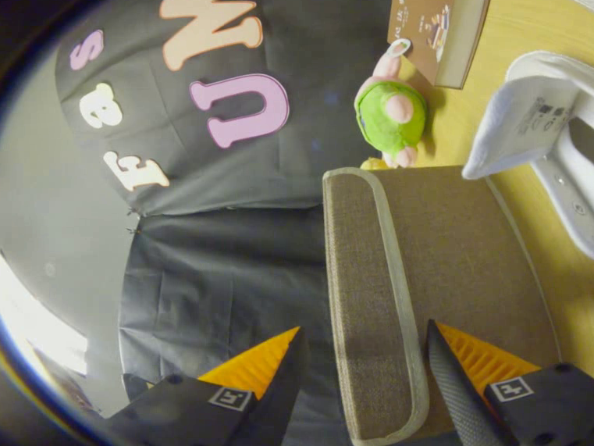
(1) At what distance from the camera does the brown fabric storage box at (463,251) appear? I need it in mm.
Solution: Approximately 159 mm
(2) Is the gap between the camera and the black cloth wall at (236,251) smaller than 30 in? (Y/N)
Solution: N
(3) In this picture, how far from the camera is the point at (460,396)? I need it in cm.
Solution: Approximately 6.2 cm
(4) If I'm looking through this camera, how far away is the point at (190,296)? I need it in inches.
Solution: Approximately 37.1 in
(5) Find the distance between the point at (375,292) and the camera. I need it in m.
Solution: Approximately 0.150 m
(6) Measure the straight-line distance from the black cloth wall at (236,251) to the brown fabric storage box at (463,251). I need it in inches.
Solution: Approximately 37.1 in
